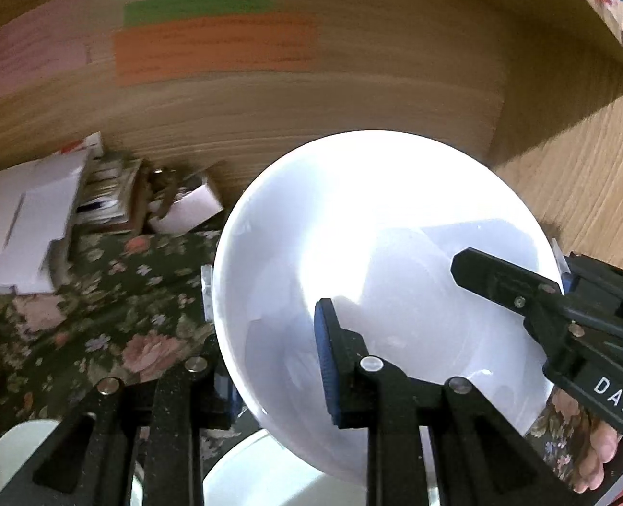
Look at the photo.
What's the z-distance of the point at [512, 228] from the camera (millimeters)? Looks like 103 mm.
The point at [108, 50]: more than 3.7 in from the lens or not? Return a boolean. True
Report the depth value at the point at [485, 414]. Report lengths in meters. I'd say 0.053 m.
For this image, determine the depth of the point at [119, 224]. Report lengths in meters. Depth: 0.203 m.
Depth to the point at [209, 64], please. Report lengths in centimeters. Maybe 22.5 cm.
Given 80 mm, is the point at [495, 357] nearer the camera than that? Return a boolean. False
